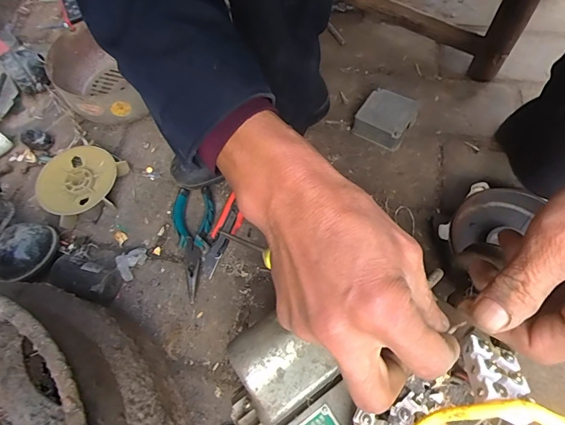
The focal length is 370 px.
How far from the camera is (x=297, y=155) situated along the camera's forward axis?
0.209 metres

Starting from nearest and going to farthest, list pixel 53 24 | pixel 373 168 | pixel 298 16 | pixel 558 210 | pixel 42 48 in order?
pixel 558 210 → pixel 298 16 → pixel 373 168 → pixel 42 48 → pixel 53 24

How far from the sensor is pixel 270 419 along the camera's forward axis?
0.853 ft

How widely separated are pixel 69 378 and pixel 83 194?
317mm

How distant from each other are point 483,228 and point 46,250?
22.41 inches

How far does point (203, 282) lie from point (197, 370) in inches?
4.10

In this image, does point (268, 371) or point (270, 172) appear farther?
point (268, 371)

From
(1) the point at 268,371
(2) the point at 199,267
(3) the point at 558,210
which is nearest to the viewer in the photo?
(3) the point at 558,210

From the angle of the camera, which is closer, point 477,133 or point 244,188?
point 244,188

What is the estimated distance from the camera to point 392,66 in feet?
2.085

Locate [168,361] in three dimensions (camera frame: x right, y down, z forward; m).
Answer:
(-0.134, 0.175, 0.438)

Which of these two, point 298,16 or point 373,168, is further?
point 373,168

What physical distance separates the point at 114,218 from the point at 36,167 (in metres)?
0.187

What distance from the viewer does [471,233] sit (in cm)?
48.2

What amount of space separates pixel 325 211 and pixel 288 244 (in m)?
0.028

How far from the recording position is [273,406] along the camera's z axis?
10.23 inches

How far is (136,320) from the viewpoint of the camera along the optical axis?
0.464m

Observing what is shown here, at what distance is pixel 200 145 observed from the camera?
0.742ft

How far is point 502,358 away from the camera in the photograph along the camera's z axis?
0.756 feet

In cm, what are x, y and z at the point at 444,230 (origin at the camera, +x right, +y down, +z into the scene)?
(19.9, 2.2, 45.7)

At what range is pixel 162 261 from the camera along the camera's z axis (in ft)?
1.644

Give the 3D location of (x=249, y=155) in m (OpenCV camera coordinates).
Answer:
(-0.019, -0.033, 0.215)

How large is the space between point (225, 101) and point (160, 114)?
0.049m
